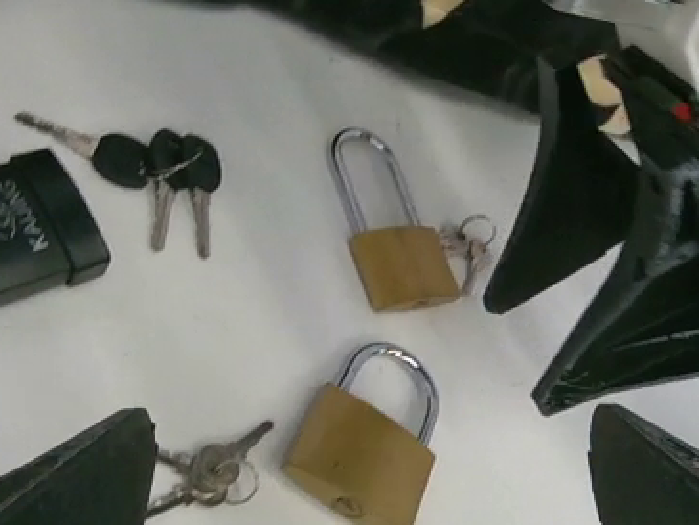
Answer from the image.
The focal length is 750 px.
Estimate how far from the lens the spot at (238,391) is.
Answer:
about 34.1 centimetres
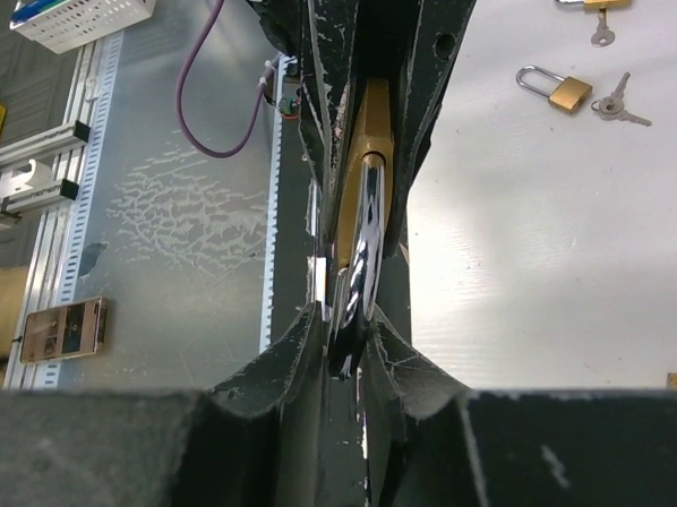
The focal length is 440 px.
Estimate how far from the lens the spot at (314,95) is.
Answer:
about 20.2 centimetres
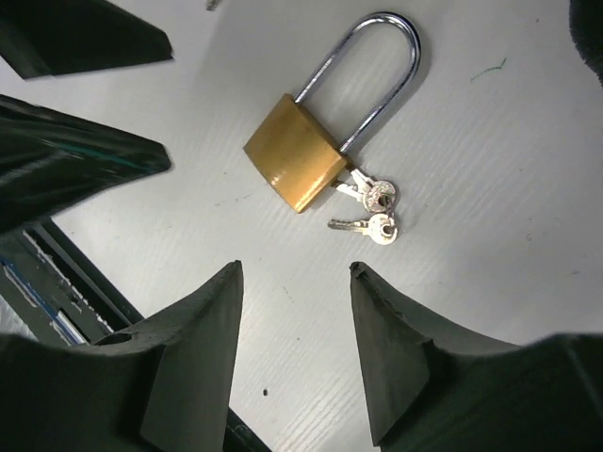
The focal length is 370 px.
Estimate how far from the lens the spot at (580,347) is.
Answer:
about 3.4 centimetres
